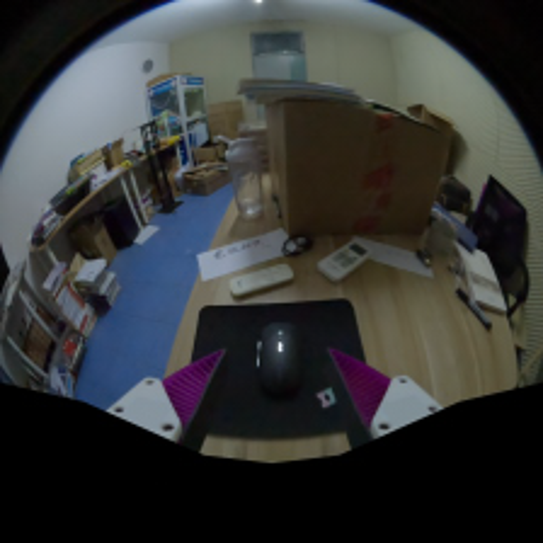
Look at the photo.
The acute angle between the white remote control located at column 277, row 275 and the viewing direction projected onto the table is 74 deg.
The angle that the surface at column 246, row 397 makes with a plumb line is 89 deg.
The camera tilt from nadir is 45 deg.
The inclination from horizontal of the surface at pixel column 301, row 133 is 89 deg.
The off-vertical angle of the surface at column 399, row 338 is 90 deg.
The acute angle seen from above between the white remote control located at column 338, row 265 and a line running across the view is 34 deg.
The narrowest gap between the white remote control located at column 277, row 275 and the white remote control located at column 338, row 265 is 1.9 in.
